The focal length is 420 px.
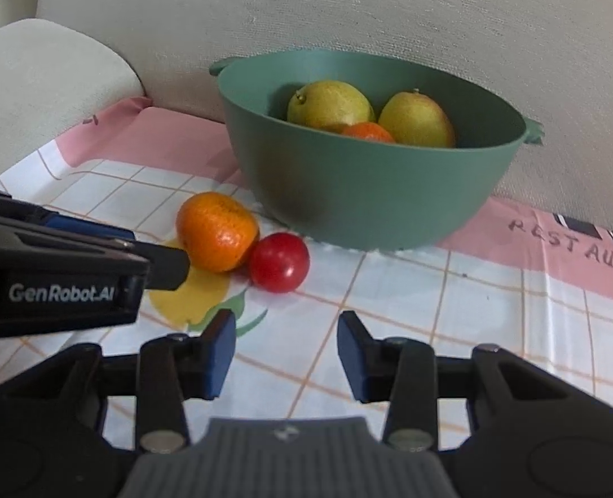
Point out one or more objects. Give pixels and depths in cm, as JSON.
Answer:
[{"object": "tomato", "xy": [279, 261], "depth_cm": 18.4}, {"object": "tangerine", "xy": [216, 229], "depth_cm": 18.5}]

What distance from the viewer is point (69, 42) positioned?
15.17 inches

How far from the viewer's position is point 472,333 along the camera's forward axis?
184 millimetres

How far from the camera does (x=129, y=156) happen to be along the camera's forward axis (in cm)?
30.9

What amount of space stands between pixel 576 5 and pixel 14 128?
476 millimetres

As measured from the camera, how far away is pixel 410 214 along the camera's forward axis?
179 millimetres

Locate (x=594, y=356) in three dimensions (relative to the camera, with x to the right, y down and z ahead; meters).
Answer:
(0.142, 0.056, 0.170)

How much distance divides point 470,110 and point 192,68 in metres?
0.258

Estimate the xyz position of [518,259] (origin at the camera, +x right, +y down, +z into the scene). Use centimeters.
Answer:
(12.4, 0.8, 22.8)

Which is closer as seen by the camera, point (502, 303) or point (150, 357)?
point (150, 357)

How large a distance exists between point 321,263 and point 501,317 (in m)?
0.095

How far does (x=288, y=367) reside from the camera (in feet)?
0.551

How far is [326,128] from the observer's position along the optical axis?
0.258 m

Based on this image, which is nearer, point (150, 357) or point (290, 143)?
point (150, 357)

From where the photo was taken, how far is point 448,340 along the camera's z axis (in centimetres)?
18.0

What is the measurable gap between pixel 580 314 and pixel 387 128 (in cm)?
16.5

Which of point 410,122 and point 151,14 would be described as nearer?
point 410,122

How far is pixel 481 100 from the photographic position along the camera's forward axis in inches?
10.40
